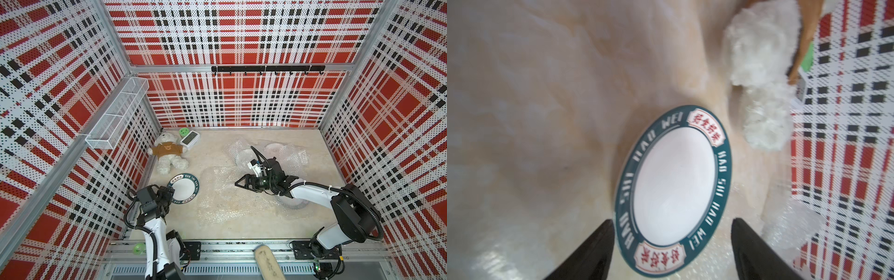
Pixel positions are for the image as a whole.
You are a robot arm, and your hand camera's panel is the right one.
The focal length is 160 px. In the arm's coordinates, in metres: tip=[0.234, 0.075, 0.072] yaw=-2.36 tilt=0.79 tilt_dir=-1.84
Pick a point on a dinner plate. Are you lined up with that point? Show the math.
Dinner plate: at (673, 191)
Going straight down, the gripper lands at: (627, 191)
Error right in the picture: about 0.062 m
Error up in the picture: about -0.019 m
Picture right, in the arm's axes = (cos(yaw), sin(yaw)) = (cos(-2.36), sin(-2.36)) = (-0.710, -0.704)
Picture up, in the arm's axes = (-sin(yaw), cos(yaw)) = (0.704, -0.710)
Move = error right * picture right + error up * picture up = 0.062 * (-0.710, -0.704) + (-0.019) * (0.704, -0.710) = (-0.057, -0.030) m
Goal = tip + move = (0.234, 0.075) + (-0.057, -0.030) = (0.177, 0.045) m
Distance to move = sqrt((-0.057)^2 + (-0.030)^2) = 0.064 m
Lined up (within 0.02 m)? 0.064 >= 0.02, so no
